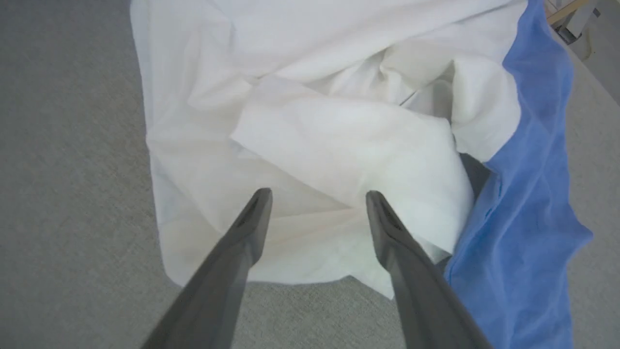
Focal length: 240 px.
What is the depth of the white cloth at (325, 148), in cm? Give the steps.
True size ≈ 17.6 cm
Endpoints: (149, 148), (498, 148)
Apparent size = 498 - 149 = 349 px
Distance = focal length × true size / apparent size = 240 × 17.6 / 349 = 12.1 cm
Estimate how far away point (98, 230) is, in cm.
13.6
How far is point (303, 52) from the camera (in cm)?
14.1
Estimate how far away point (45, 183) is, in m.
0.134
